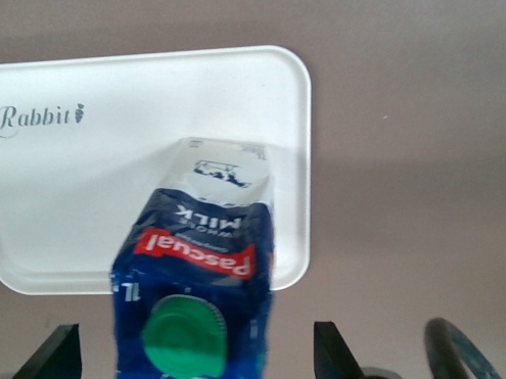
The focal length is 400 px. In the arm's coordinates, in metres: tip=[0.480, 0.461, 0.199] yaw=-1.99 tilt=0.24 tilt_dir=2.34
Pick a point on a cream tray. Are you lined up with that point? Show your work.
Cream tray: pixel (48, 185)
Spot straight below the gripper: (197, 329)
Error right in the image ~ -0.161 m
Error up in the image ~ -0.005 m (measured parallel to the ground, though from here the point appears above the landing spot)
Image right, in the arm's axes = (cos(yaw), sin(yaw)) = (cos(-1.99), sin(-1.99)) = (-0.407, -0.913)
Image up, in the arm's axes = (-sin(yaw), cos(yaw)) = (0.913, -0.407)
Move = error right * image right + error up * image up = -0.161 * (-0.407, -0.913) + (-0.005) * (0.913, -0.407) = (0.061, 0.149) m
New position = tip + move = (0.480, 0.461) + (0.061, 0.149) = (0.541, 0.610) m
Length of the move = sqrt(0.061**2 + 0.149**2) = 0.161 m
Lined up (within 0.02 m)? 0.161 >= 0.02, so no
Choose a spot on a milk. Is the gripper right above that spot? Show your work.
Milk: pixel (191, 318)
Spot straight below the gripper: (197, 329)
Error right in the image ~ -0.001 m
Error up in the image ~ 0.009 m
Image right, in the arm's axes = (cos(yaw), sin(yaw)) = (cos(-1.99), sin(-1.99)) = (-0.407, -0.913)
Image up, in the arm's axes = (-sin(yaw), cos(yaw)) = (0.913, -0.407)
Move = error right * image right + error up * image up = -0.001 * (-0.407, -0.913) + 0.009 * (0.913, -0.407) = (0.009, -0.003) m
New position = tip + move = (0.480, 0.461) + (0.009, -0.003) = (0.489, 0.458) m
Length of the move = sqrt(0.009**2 + (-0.003)**2) = 0.009 m
Lined up (within 0.02 m)? 0.009 < 0.02, so yes
